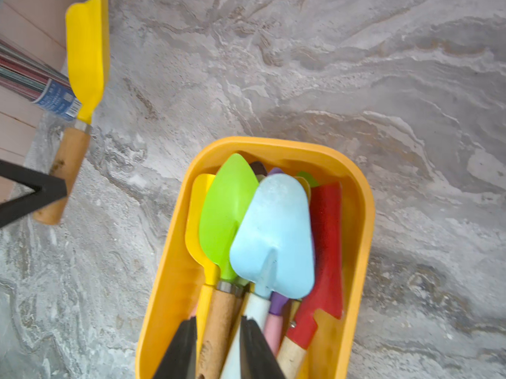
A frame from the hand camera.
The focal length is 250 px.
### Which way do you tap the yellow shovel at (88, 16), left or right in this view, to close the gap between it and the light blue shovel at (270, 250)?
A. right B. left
A.

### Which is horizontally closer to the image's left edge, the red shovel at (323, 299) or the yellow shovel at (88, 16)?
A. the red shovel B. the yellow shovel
B.

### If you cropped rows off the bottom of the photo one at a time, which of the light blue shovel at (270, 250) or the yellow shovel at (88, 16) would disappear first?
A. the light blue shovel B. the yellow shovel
A.

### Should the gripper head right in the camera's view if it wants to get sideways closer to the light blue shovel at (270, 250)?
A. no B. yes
B.

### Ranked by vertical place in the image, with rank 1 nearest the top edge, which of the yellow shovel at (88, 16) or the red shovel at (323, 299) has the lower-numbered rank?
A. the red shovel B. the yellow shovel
B.

